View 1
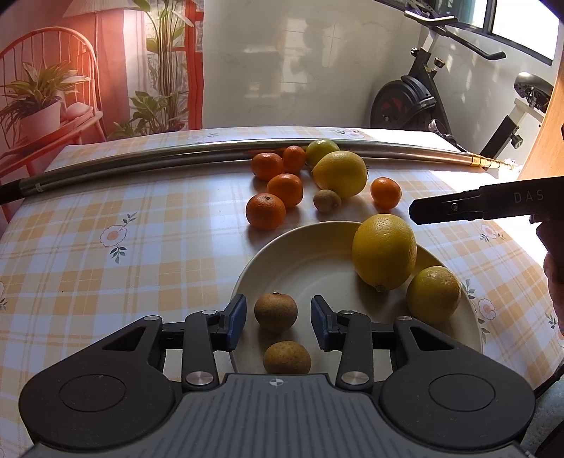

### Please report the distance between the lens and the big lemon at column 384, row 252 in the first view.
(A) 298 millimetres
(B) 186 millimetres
B

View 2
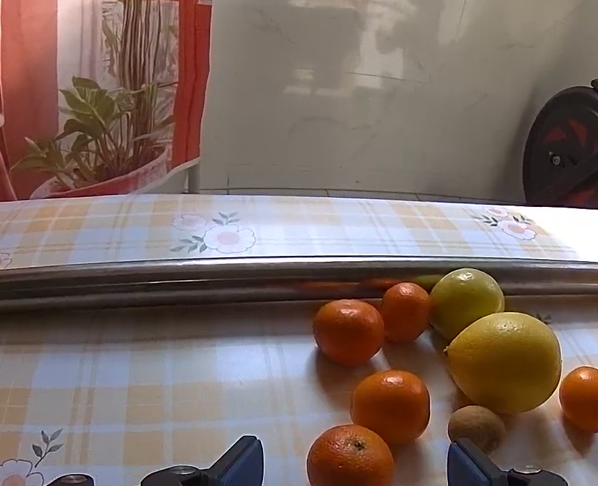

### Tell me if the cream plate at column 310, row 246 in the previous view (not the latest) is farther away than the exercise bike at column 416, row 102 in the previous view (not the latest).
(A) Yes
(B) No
B

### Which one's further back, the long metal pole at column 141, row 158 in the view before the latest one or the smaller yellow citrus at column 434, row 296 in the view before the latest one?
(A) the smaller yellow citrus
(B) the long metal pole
B

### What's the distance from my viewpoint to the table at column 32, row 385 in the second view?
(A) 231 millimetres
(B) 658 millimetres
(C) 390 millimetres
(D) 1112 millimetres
A

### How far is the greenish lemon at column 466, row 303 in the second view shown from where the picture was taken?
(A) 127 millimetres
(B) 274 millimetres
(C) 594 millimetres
B

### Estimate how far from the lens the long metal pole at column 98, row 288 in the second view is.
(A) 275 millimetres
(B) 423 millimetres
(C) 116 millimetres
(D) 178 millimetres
A

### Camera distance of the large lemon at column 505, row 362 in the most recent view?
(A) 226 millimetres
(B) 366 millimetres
A

